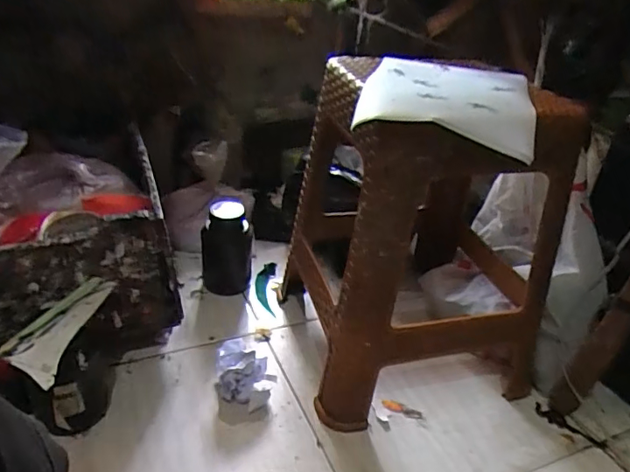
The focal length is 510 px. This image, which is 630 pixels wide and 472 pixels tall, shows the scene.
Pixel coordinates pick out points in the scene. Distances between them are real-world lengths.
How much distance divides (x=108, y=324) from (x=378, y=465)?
18.01 inches

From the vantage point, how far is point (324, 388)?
775 mm

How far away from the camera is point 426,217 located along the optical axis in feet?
3.514

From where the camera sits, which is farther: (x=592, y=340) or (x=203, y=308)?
(x=203, y=308)

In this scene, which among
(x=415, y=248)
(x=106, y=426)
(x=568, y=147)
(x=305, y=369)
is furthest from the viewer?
(x=415, y=248)

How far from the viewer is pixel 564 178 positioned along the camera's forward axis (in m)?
0.664

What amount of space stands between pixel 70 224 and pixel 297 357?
42.7 cm

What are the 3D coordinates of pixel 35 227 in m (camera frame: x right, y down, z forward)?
(-0.438, -0.013, 0.801)

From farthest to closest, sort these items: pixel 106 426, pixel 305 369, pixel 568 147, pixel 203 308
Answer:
1. pixel 203 308
2. pixel 305 369
3. pixel 106 426
4. pixel 568 147

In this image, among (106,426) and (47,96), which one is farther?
(47,96)

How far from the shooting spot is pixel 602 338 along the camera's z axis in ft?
2.523

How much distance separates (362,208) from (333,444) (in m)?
0.354

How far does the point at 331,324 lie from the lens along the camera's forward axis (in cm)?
74.8

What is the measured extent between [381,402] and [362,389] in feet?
0.248

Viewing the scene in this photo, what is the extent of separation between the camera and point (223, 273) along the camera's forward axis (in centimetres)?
106.4

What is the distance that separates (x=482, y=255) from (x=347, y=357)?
0.529m

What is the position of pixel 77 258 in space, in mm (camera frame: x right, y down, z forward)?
(-337, 32, 727)

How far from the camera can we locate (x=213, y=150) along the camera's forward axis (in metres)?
1.178

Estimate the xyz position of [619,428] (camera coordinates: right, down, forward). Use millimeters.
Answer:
(476, 301, 799)

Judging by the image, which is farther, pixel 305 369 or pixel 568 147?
pixel 305 369

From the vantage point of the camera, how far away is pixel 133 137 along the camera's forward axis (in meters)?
1.088

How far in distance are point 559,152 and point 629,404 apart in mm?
477

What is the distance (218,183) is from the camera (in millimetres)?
1183
